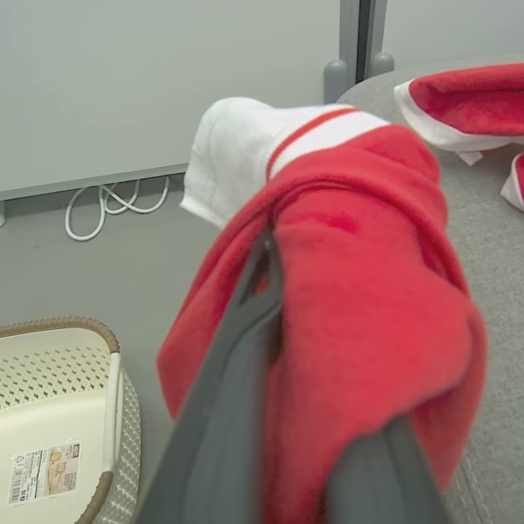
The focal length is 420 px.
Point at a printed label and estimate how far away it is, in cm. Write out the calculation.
Location: (43, 469)
Edge pixels: (10, 481), (77, 466)
Size in pixels = sqrt((77 - 10)^2 + (481 - 466)^2) = 69 px
Physical size ≈ 8.1 cm
Distance from the camera = focal length * physical size / size in pixels = 420 * 8.1 / 69 = 49.3 cm
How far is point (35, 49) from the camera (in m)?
0.583
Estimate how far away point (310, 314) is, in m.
0.071
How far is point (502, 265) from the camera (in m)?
0.230
